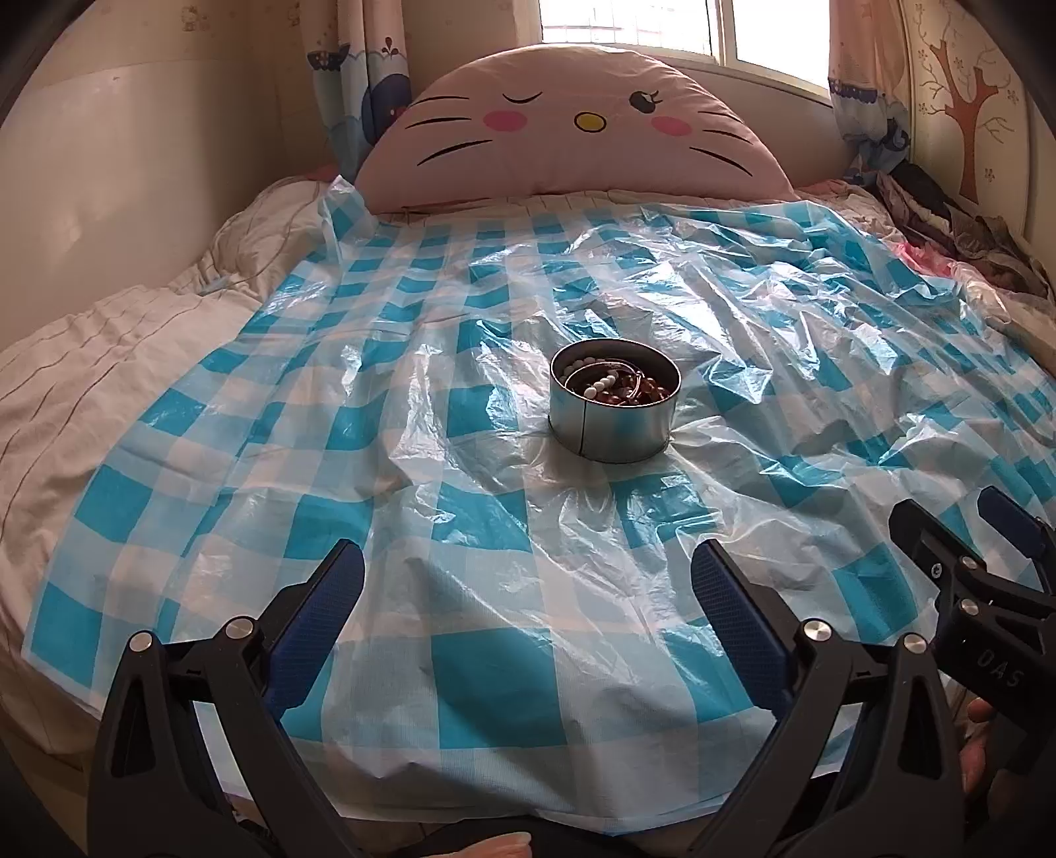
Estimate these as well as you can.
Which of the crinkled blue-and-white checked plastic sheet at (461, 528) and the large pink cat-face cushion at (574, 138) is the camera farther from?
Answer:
the large pink cat-face cushion
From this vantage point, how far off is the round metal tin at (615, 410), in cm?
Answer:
26.1 centimeters
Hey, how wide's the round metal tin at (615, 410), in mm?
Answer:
88 millimeters
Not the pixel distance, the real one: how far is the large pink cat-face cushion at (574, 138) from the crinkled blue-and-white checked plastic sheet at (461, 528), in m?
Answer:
0.910 meters
